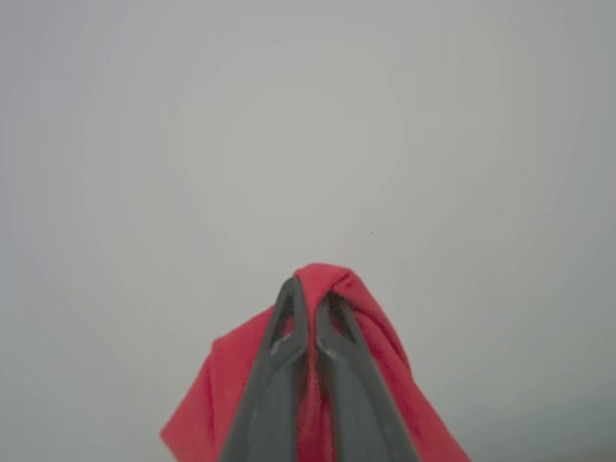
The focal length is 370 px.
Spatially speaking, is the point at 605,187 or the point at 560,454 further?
the point at 560,454

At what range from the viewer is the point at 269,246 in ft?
1.650

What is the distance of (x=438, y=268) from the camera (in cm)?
49.4

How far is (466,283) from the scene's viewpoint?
1.627 feet

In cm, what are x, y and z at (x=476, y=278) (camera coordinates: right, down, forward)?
(22.4, 6.3, 49.2)

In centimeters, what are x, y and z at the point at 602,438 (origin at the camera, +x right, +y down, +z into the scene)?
(45.4, 32.0, 54.7)

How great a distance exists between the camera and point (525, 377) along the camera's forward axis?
0.532m

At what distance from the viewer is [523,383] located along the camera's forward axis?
53.6cm

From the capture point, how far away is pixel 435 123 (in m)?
0.435

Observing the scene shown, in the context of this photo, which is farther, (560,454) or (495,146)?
(560,454)

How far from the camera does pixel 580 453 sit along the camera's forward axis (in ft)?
1.823

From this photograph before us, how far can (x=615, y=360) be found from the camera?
506mm

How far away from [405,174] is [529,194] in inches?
6.01

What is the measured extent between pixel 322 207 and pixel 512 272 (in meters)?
0.265

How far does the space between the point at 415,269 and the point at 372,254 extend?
0.062 metres

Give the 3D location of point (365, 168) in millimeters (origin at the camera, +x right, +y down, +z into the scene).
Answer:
(71, -77, 463)

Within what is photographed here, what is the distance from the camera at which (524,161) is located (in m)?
0.438

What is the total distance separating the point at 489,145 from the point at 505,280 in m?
0.182

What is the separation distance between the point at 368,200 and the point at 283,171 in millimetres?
115

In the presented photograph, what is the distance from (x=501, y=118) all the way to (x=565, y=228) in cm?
16.4
